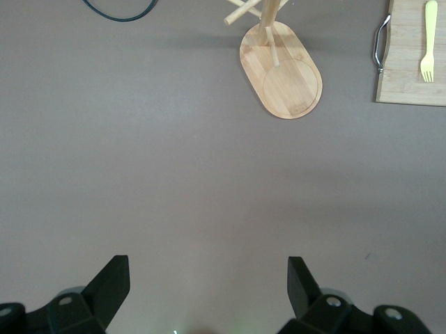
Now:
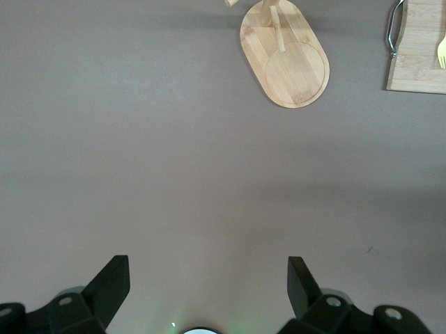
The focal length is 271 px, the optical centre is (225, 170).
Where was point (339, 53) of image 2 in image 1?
[331, 68]
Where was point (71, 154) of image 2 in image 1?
[82, 162]
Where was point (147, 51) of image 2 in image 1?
[155, 68]
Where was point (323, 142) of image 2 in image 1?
[319, 151]
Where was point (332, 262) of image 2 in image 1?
[331, 268]
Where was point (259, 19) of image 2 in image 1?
[257, 39]
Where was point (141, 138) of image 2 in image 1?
[148, 147]
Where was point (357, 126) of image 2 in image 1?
[350, 136]
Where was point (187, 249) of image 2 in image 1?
[190, 255]
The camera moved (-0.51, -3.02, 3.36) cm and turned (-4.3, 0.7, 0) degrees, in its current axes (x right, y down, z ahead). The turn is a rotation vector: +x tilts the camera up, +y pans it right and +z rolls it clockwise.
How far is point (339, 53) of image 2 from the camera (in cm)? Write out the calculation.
In image 1: (331, 68)
Lens distortion: small
With the camera's turn undone = (331, 68) rotated by (4.3, -0.7, 0) degrees = (331, 45)
Disparity in x = 331 - 339 = -8 px, too small to triangulate
Depth by eye: about 53.8 cm
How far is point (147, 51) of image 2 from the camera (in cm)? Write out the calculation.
In image 1: (155, 68)
Lens distortion: small
With the camera's turn undone = (155, 68) rotated by (4.3, -0.7, 0) degrees = (149, 44)
Disparity in y = 44 - 51 = -7 px, too small to triangulate
Depth by eye: about 55.1 cm
